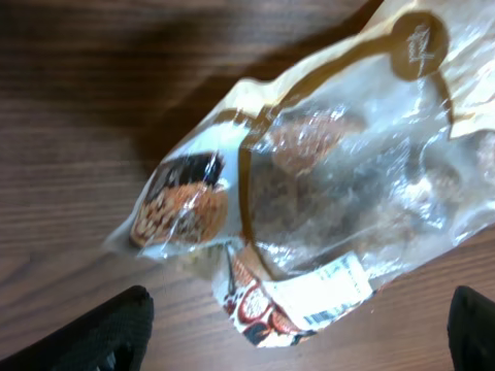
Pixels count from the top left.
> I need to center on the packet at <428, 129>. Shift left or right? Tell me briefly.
I'm going with right.
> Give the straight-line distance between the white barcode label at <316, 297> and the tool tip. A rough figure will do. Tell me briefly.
That's about 5 cm.
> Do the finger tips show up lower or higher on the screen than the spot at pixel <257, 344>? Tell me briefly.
The finger tips are higher in the image.
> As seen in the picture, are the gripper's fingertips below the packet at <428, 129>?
Yes.
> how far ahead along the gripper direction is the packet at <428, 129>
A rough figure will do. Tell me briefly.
5 cm forward.
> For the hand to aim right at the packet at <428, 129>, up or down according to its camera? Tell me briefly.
Looks like up.
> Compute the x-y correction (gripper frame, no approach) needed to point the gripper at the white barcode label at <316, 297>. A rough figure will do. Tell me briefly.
It's 1 cm right and 3 cm down.
